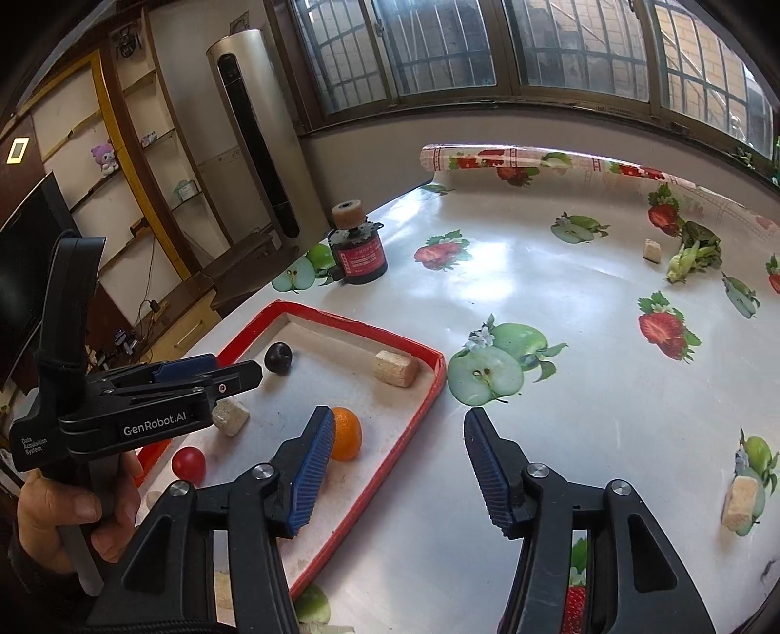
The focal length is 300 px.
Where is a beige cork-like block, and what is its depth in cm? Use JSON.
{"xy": [394, 368], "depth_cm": 21.7}
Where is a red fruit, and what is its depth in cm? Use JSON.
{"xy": [188, 463], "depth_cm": 18.5}
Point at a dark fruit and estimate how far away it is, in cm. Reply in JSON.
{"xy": [280, 355], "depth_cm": 25.5}
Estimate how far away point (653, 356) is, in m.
0.185
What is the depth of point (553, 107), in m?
0.765
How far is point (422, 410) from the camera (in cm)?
18.1
